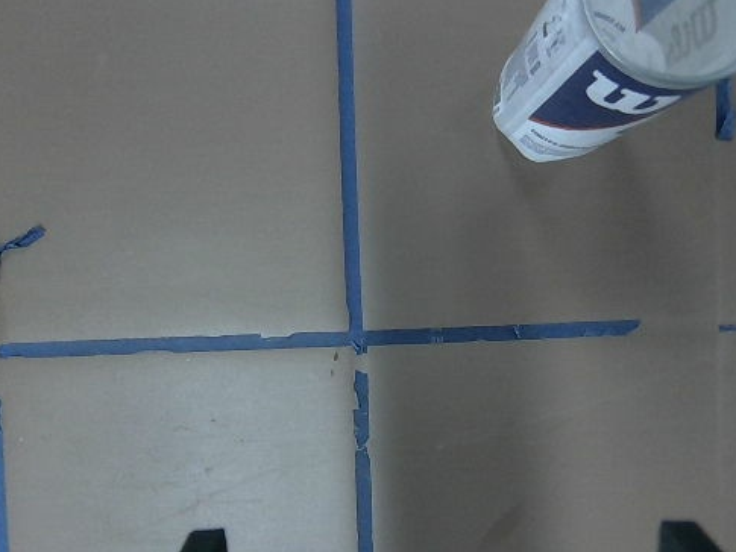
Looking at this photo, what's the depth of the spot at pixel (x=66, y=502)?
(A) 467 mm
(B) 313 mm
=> A
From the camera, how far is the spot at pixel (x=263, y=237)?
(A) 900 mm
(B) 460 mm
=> B
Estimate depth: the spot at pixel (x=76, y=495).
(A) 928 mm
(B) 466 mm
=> B
